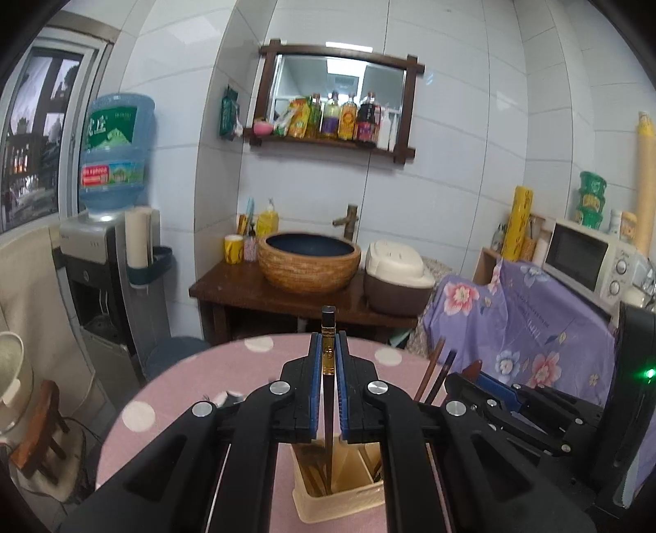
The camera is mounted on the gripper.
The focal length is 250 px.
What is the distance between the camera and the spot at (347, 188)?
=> 1082 mm
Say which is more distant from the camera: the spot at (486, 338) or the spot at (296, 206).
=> the spot at (296, 206)
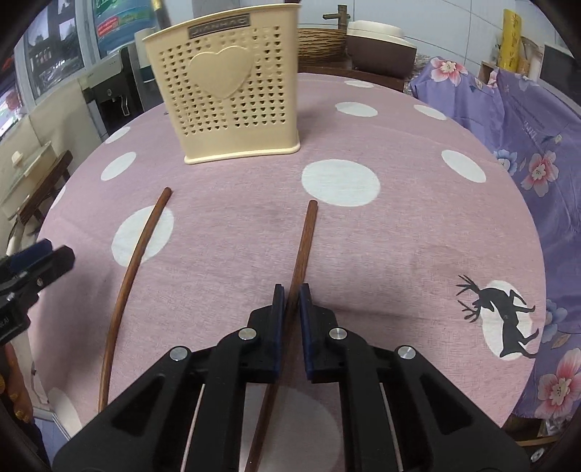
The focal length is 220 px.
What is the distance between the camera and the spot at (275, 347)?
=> 72 mm
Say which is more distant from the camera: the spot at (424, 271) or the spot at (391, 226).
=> the spot at (391, 226)
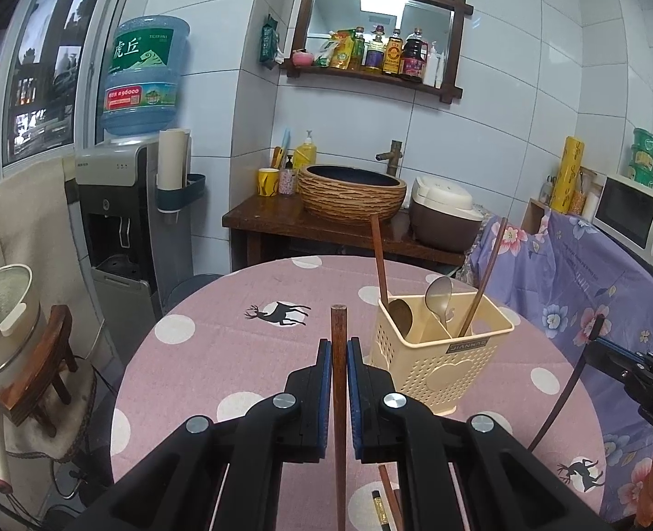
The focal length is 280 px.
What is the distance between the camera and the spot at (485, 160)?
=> 1068 mm
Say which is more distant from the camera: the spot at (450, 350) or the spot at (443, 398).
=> the spot at (443, 398)
